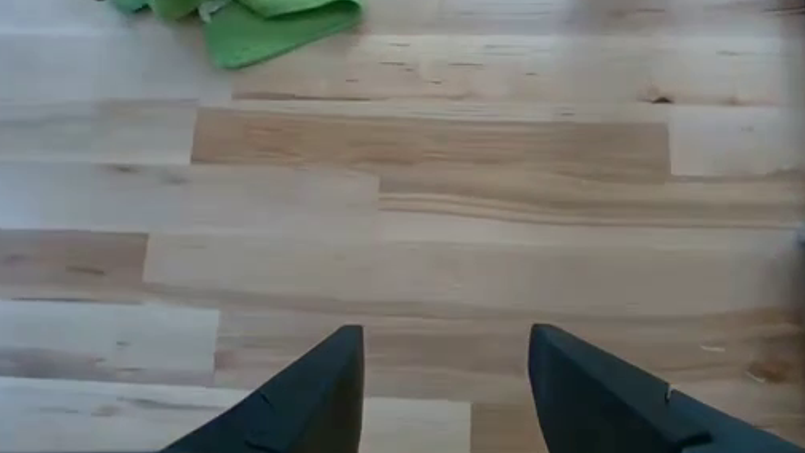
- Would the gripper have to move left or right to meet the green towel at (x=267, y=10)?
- left
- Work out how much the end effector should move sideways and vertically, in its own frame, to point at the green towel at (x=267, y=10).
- left 10 cm, then up 9 cm
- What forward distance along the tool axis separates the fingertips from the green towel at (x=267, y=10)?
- 26 cm
